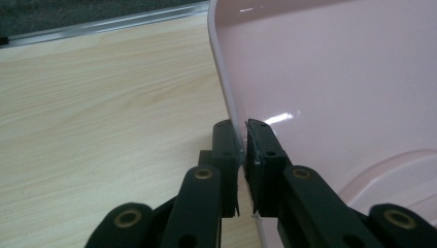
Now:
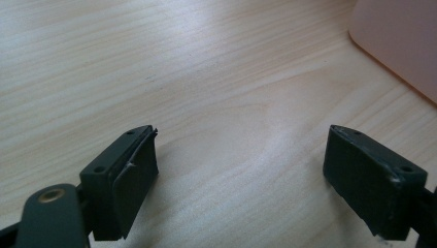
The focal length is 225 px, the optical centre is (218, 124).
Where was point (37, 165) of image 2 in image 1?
out of view
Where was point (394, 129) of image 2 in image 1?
out of view
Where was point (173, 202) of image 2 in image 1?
out of view
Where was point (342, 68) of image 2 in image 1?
out of view
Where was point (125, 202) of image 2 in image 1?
on the gripper
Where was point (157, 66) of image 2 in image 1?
out of view
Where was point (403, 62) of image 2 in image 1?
out of view
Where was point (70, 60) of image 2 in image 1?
out of view
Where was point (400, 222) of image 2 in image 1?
on the gripper
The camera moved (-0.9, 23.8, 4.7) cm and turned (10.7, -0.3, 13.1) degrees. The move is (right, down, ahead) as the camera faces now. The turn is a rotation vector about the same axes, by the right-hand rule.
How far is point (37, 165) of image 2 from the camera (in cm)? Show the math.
Match in image 1: out of view, so can't triangulate
Depth ≈ 10.4 cm
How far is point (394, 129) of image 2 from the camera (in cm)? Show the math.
Match in image 1: out of view, so can't triangulate
Depth ≈ 11.6 cm
